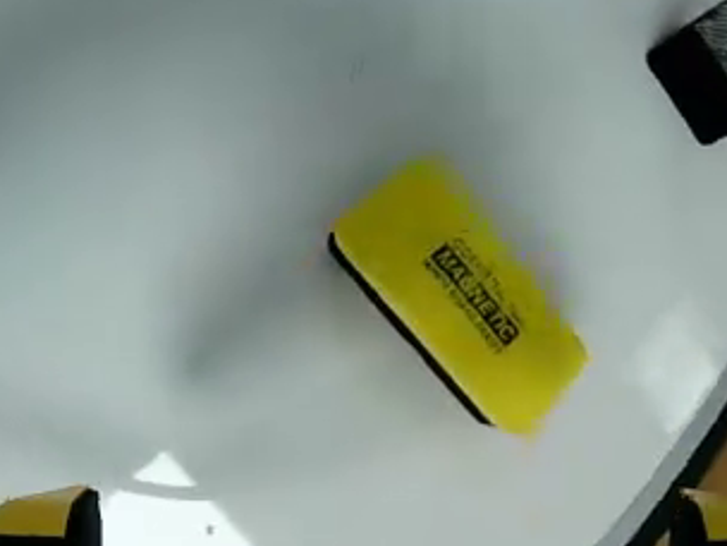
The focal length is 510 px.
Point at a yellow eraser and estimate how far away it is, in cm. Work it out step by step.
Position in the image: (417, 245)
Opposite edges: (373, 189), (554, 403)
Size in pixels = √((554 - 373)² + (403 - 189)²) = 280 px
Real size ≈ 10.9 cm
Distance from the camera = focal length · real size / size in pixels = 510 · 10.9 / 280 = 19.9 cm
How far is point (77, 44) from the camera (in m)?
0.184
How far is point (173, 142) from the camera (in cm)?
19.1
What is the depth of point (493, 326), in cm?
18.6
